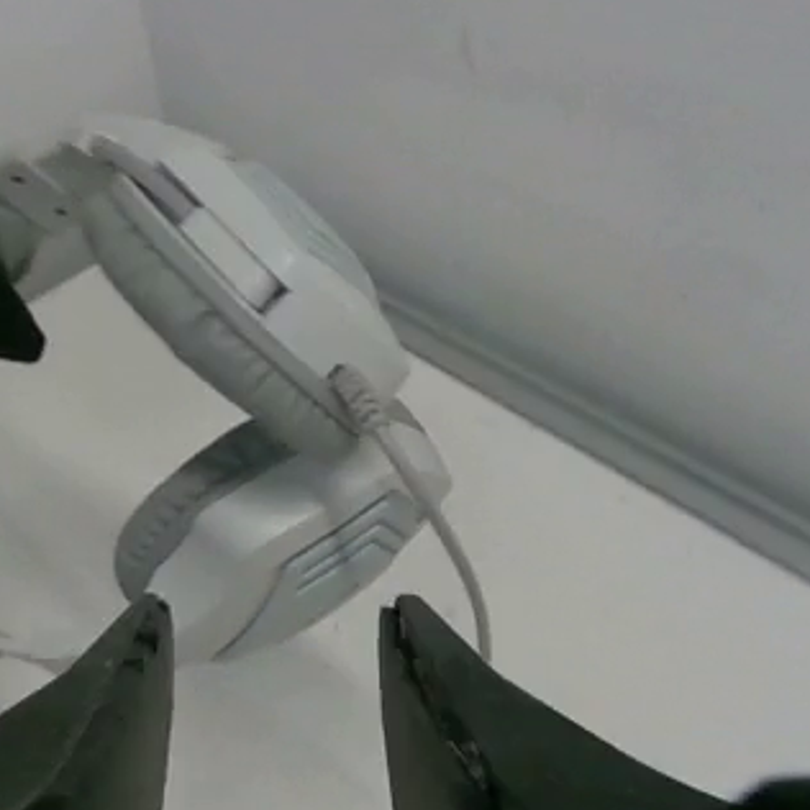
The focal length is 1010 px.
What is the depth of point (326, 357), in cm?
27.9
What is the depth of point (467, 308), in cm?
80.1
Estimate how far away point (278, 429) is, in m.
0.288
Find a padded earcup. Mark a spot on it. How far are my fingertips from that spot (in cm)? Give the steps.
Where the fingertips would meet: at (275, 619), depth ≈ 14.9 cm
Padded earcup: at (201, 337), depth ≈ 27.7 cm
Ahead = object depth − fingertip depth = 27.7 − 14.9 = 12.8 cm
Right of the fingertips ≈ -2.2 cm
Down from the fingertips ≈ -5.7 cm
Distance = √(ahead² + right² + down²) = √(12.8² + (-2.2)² + (-5.7)²) = 14.2 cm
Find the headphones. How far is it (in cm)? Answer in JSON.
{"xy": [280, 519], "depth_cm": 28.9}
